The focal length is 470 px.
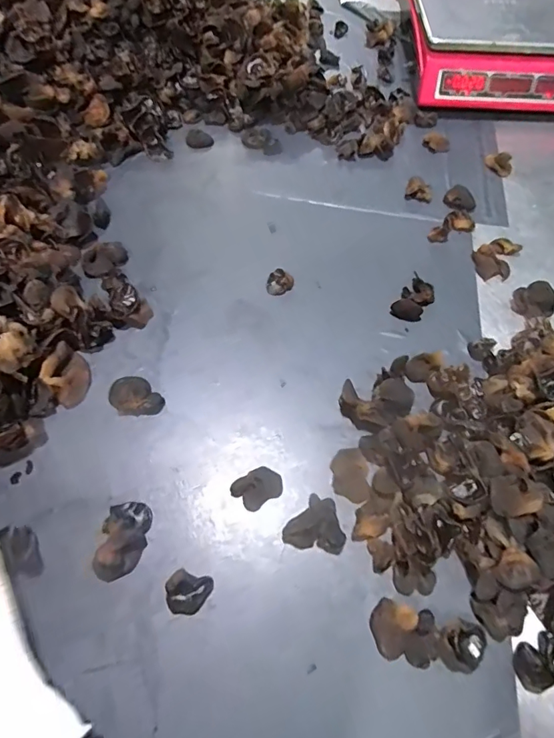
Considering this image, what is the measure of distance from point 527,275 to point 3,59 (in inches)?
30.47

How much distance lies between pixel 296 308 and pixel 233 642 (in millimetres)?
337

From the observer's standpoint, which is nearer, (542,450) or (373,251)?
(542,450)

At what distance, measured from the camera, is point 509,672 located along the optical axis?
40.8 cm

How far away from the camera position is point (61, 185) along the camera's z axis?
1.965ft

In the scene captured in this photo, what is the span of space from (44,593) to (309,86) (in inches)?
28.50

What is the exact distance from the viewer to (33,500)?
1.531 feet

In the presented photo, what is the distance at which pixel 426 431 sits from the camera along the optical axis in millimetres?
481

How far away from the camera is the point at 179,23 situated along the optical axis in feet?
2.22

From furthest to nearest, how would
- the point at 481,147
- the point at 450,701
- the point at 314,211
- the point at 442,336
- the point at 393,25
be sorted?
the point at 393,25 → the point at 481,147 → the point at 314,211 → the point at 442,336 → the point at 450,701

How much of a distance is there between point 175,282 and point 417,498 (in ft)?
1.19

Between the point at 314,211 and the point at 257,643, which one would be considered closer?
the point at 257,643

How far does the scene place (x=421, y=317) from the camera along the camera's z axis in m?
0.56

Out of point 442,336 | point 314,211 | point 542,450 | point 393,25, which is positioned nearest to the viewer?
point 542,450

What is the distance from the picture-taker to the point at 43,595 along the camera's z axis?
1.434 ft

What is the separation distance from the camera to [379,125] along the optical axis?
2.389ft

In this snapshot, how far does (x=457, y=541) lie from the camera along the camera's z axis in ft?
1.43

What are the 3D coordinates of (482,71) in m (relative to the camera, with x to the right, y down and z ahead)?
(0.353, -0.511, 0.721)

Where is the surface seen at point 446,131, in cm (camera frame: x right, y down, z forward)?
(28.7, -40.5, 73.0)

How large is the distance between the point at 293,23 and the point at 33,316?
726mm

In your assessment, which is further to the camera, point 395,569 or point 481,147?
point 481,147

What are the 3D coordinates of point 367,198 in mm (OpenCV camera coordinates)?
(135, -256, 658)

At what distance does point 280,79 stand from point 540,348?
1.777 ft
